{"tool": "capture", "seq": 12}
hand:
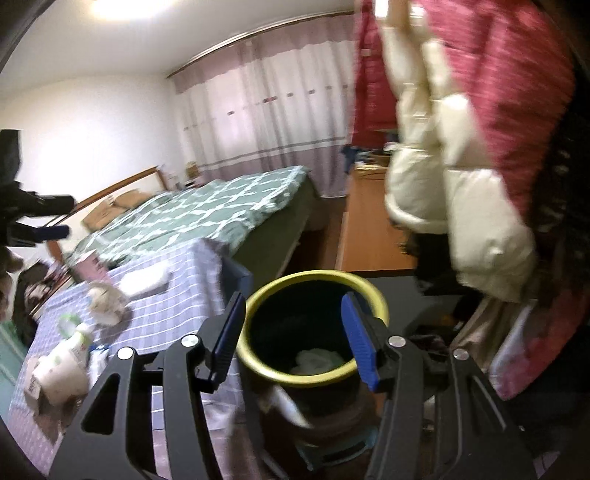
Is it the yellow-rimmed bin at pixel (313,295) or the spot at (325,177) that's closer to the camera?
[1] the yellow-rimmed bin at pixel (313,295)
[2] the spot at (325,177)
1
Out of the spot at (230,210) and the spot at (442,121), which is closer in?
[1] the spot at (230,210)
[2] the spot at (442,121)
2
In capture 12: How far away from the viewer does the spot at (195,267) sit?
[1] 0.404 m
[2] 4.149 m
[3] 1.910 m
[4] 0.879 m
1
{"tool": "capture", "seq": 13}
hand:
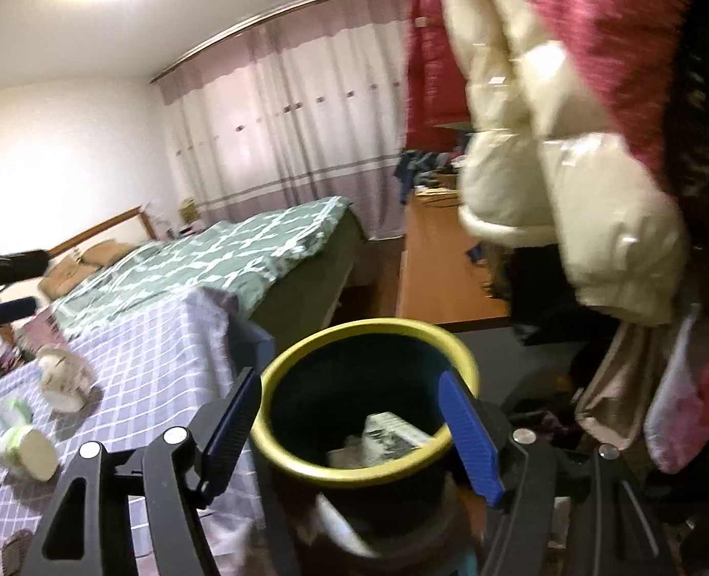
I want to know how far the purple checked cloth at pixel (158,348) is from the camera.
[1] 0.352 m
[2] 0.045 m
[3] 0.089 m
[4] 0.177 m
1
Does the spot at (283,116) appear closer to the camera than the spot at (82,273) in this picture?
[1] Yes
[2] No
2
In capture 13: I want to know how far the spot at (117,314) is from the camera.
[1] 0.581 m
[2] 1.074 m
2
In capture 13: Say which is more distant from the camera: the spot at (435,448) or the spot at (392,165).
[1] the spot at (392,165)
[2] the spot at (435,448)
1
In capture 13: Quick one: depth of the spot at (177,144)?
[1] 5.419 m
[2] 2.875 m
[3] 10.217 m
2
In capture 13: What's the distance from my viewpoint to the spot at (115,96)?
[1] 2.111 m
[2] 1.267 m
1
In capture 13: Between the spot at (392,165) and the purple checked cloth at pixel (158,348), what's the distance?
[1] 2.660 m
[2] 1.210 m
1
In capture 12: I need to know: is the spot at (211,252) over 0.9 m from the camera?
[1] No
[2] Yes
1
